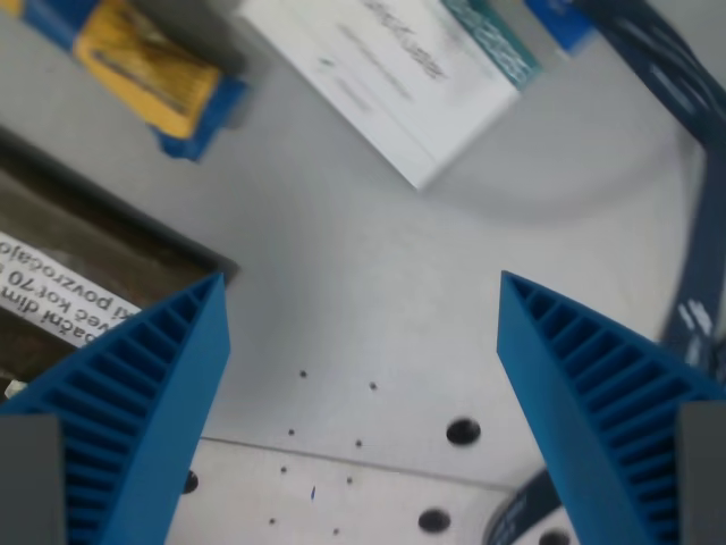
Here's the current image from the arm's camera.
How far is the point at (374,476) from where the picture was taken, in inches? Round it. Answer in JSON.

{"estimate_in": 15}

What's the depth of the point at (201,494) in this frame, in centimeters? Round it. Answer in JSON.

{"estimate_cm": 37}

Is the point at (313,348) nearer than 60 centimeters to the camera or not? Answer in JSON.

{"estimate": true}

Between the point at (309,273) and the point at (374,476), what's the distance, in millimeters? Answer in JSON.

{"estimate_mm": 123}

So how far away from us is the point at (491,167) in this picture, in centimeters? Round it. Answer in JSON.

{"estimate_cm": 30}

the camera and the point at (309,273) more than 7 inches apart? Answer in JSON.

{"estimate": true}

